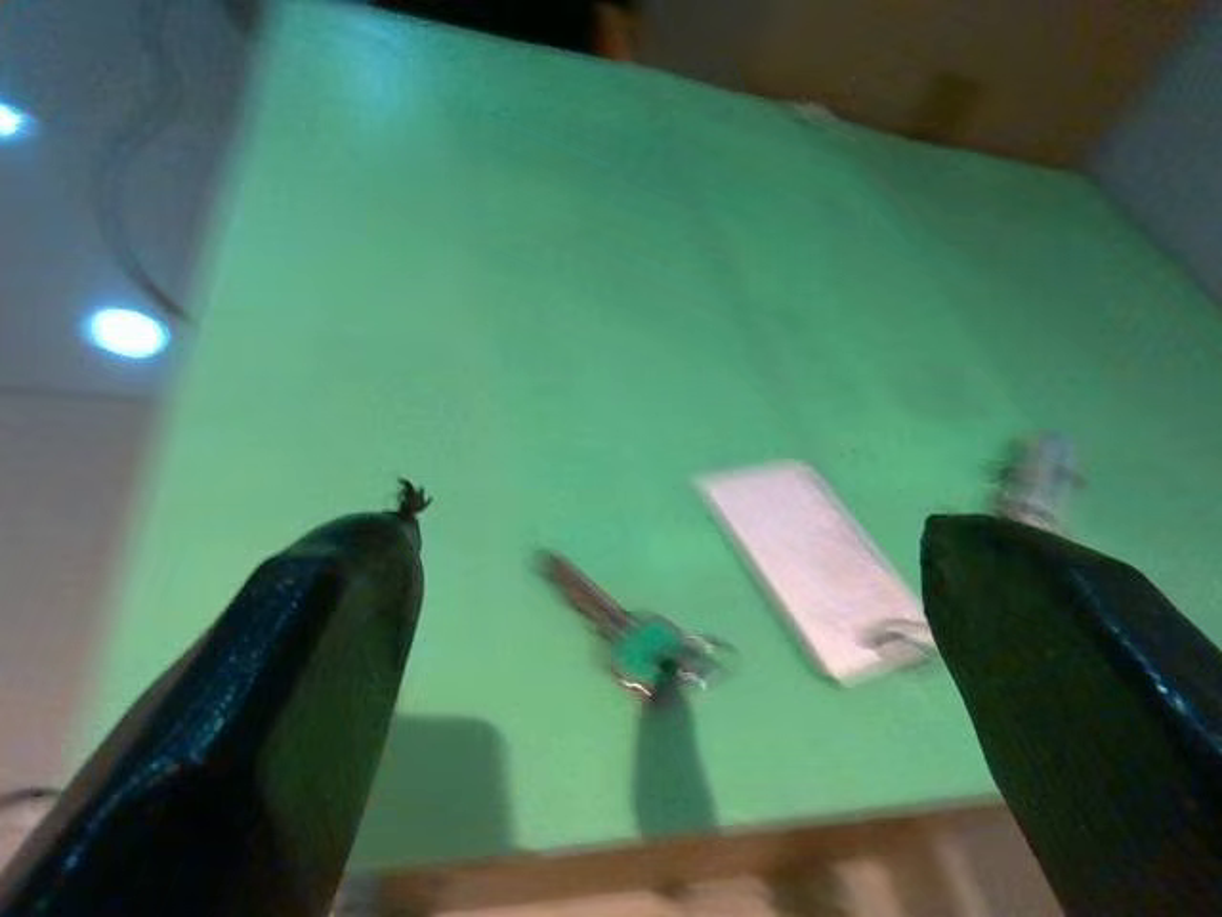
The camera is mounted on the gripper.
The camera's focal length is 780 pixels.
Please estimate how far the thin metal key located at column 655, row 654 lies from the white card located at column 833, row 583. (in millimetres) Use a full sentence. A straight line from the thin metal key located at column 655, row 654 to the white card located at column 833, row 583 would be 71 mm long.
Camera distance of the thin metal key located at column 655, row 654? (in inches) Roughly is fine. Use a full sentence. Measured from the camera, the thin metal key located at column 655, row 654 is 8 in away.
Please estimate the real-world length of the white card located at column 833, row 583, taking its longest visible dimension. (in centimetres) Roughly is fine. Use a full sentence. The estimate for the length of the white card located at column 833, row 583 is 8 cm.
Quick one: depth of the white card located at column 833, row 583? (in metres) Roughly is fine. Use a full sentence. From the lens, the white card located at column 833, row 583 is about 0.25 m away.
